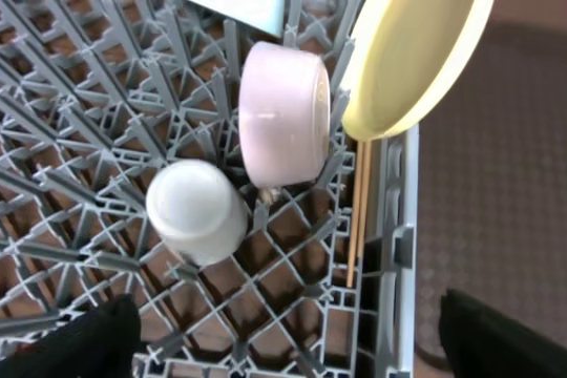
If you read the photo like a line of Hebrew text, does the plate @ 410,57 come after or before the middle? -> before
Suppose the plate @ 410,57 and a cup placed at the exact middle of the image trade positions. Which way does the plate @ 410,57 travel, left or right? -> left
